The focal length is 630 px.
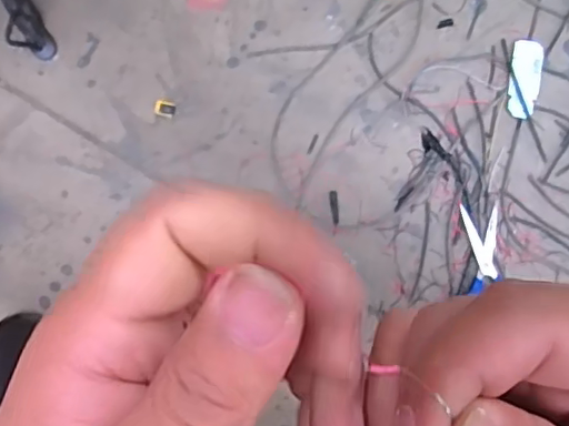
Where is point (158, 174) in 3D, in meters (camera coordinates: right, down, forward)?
(-0.144, -0.044, 0.742)

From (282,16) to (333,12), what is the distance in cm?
6.0

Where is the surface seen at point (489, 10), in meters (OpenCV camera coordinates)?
(0.244, -0.242, 0.732)

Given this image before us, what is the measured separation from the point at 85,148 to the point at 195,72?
0.152 m

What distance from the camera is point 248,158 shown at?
732 mm

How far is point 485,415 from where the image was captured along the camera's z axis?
12.5 centimetres

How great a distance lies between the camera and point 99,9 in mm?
751

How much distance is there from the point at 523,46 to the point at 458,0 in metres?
0.095

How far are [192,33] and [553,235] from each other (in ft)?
1.595

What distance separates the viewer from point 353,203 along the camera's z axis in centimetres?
72.9

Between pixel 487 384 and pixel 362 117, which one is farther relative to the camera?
pixel 362 117

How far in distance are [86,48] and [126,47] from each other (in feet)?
0.148

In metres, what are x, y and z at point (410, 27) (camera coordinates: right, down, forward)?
(0.149, -0.220, 0.734)

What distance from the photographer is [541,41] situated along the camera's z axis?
28.63 inches

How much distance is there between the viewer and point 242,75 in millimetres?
741

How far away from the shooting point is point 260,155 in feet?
2.400

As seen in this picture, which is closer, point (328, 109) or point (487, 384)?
point (487, 384)

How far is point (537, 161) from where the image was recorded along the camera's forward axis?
0.725 meters

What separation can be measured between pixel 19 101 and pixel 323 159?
13.86 inches

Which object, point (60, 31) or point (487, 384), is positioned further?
point (60, 31)

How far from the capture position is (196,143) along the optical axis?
29.09 inches
